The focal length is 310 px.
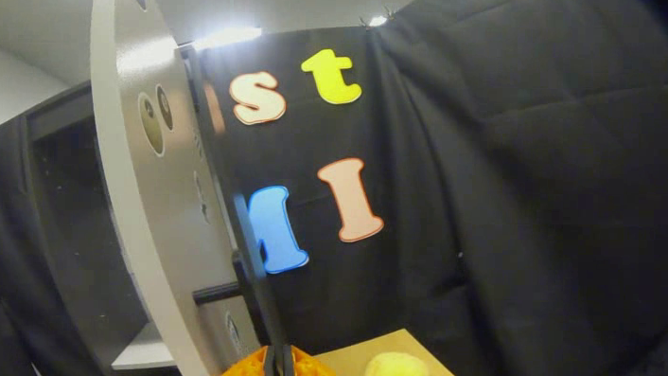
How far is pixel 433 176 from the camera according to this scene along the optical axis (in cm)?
106.4

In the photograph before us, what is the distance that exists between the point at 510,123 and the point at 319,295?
89.5 cm

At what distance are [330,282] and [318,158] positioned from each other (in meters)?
0.491

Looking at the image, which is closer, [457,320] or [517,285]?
[517,285]

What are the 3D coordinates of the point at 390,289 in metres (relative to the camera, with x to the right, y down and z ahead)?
(0.223, 0.420, 1.070)

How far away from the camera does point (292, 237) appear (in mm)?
974

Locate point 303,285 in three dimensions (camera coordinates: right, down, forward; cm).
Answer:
(-9.7, 37.2, 97.1)

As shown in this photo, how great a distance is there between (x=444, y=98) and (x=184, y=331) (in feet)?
3.597

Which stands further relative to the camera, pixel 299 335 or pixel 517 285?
pixel 299 335

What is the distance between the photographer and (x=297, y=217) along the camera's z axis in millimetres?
1000

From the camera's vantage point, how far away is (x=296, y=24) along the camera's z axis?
1.301 m

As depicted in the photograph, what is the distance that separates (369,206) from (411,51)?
72.4 cm

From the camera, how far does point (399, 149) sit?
1.119 m

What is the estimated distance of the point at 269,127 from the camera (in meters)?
1.018

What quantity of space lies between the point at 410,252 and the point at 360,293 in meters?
0.248

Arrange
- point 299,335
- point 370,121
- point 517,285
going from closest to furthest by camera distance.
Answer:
point 517,285, point 299,335, point 370,121

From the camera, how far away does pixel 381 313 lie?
104.8cm

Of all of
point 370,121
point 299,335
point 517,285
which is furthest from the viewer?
point 370,121

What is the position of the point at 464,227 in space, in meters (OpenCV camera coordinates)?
(0.445, 0.137, 0.957)

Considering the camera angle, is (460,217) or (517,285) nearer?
(517,285)

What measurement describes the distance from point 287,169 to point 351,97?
1.402 feet

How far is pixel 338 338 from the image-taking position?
98.0 cm

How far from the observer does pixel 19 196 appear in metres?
0.639
